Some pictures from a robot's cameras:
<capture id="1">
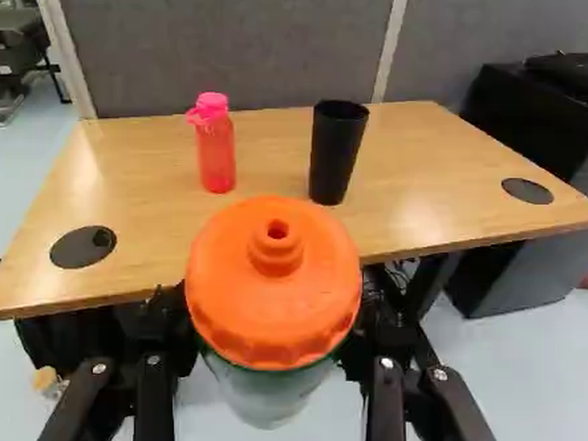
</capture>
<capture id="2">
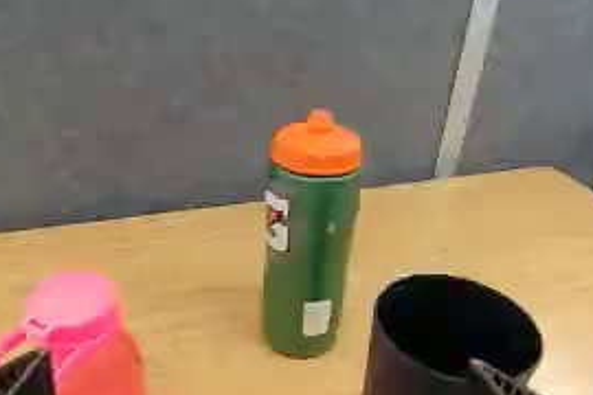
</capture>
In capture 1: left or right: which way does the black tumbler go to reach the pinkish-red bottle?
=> Left.
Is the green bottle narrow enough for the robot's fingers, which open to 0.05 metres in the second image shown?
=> No.
